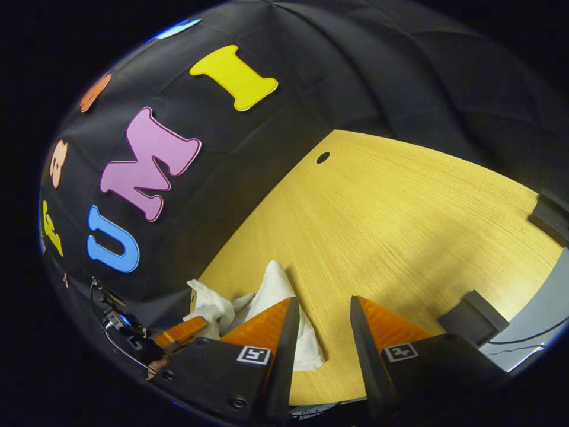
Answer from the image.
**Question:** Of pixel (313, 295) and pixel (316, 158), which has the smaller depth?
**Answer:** Pixel (313, 295).

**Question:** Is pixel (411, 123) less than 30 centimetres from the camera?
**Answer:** No.

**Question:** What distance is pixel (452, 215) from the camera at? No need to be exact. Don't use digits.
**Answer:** Eighteen centimetres.

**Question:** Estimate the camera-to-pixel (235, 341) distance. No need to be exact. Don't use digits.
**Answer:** Eight centimetres.

